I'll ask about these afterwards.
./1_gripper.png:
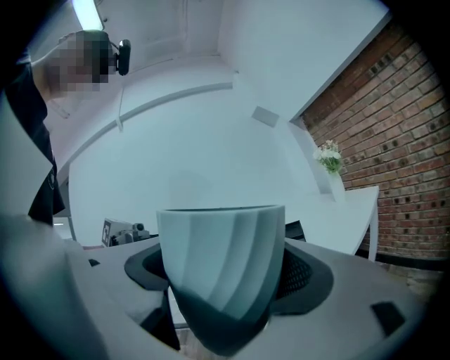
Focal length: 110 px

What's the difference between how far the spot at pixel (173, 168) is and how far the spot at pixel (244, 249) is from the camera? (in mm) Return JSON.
{"estimate_mm": 632}
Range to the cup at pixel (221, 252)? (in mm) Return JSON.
{"estimate_mm": 54}
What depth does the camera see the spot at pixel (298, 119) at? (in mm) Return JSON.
{"estimate_mm": 725}
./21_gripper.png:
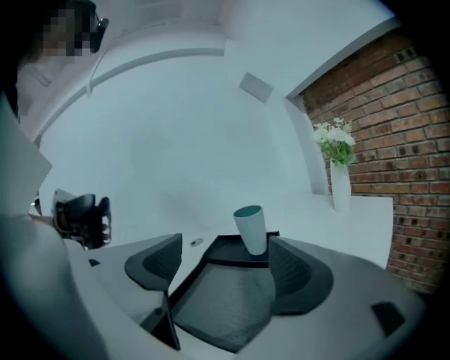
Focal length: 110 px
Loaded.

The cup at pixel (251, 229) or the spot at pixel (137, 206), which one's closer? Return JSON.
{"estimate": "cup at pixel (251, 229)"}
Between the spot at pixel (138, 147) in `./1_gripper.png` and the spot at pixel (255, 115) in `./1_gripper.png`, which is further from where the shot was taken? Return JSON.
{"estimate": "spot at pixel (255, 115) in `./1_gripper.png`"}
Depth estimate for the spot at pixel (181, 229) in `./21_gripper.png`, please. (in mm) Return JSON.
{"estimate_mm": 485}
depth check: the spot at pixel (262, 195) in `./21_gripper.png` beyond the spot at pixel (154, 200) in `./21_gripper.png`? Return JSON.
{"estimate": true}
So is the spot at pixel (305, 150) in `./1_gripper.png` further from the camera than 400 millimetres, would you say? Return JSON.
{"estimate": true}
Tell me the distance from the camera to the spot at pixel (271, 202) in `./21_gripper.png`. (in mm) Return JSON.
{"estimate_mm": 619}
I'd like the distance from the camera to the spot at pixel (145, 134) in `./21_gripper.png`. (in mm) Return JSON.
{"estimate_mm": 453}
